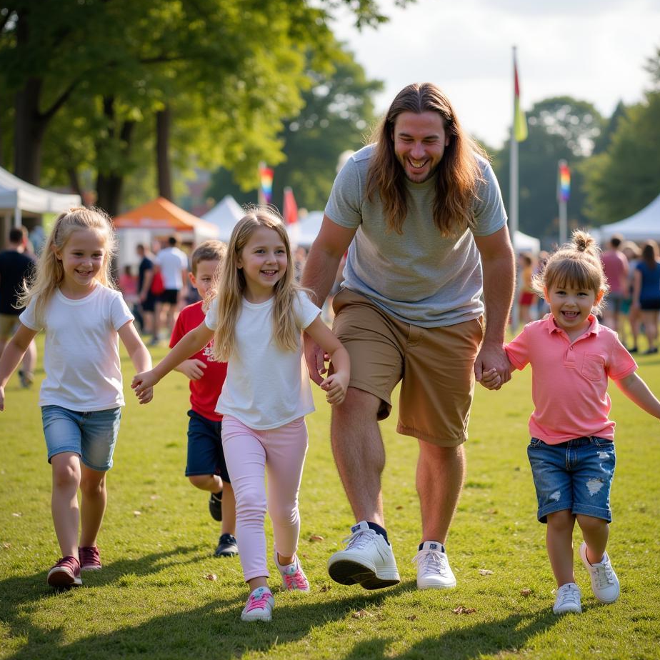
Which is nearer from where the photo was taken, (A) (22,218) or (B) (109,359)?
(B) (109,359)

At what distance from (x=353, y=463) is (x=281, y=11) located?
81.0 feet

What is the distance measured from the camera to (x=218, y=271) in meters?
4.77

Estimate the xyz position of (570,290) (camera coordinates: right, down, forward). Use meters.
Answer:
(1.12, -0.19, 4.44)

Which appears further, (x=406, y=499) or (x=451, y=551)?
(x=406, y=499)

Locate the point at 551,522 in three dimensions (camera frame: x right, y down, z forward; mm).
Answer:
(1006, 876, 4317)

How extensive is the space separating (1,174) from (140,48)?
20.4ft

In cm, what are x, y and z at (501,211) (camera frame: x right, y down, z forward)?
(84, -58, 466)

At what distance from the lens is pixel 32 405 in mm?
11610

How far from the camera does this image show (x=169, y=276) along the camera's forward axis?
2020 cm

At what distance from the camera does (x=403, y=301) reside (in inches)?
184

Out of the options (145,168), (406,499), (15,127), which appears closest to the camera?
(406,499)

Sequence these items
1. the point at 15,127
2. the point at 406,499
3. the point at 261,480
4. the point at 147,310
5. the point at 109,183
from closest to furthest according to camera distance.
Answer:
1. the point at 261,480
2. the point at 406,499
3. the point at 147,310
4. the point at 15,127
5. the point at 109,183

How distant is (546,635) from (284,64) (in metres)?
33.3

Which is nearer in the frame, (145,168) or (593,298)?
(593,298)

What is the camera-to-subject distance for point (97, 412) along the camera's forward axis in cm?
495

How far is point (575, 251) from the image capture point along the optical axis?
461 cm

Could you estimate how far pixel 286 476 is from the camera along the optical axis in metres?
4.42

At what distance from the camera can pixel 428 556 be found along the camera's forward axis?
15.5ft

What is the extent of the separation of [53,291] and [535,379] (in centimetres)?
252

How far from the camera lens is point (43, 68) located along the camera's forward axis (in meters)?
24.5

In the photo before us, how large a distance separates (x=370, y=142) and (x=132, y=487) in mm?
3663

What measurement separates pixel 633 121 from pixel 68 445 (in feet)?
208
